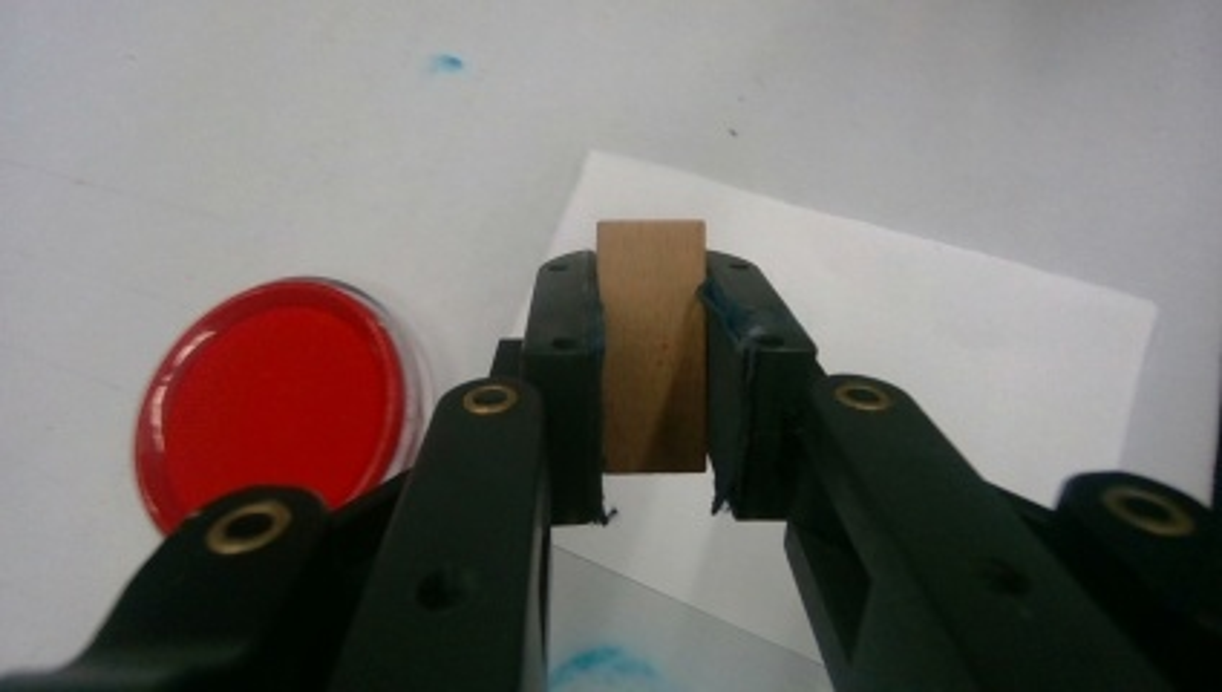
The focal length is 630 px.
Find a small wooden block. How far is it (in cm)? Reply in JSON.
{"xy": [649, 252], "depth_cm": 9.3}
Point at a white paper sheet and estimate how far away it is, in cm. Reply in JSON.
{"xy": [1007, 341], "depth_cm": 15.3}
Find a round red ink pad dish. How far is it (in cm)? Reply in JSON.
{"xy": [278, 407], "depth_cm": 16.5}
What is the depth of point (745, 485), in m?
0.081
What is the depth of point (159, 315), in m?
0.196
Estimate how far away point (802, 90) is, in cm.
18.4
